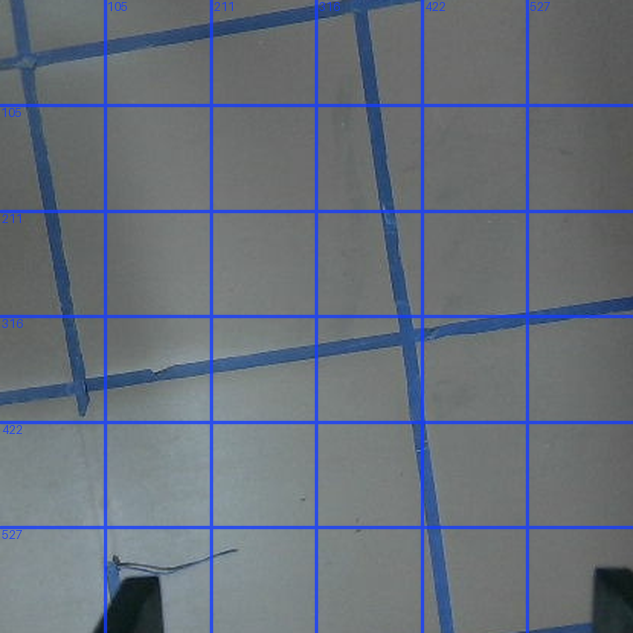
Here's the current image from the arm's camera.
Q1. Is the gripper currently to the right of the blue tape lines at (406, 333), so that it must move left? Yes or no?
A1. no

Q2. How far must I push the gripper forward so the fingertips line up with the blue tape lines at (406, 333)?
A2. 36.2 cm

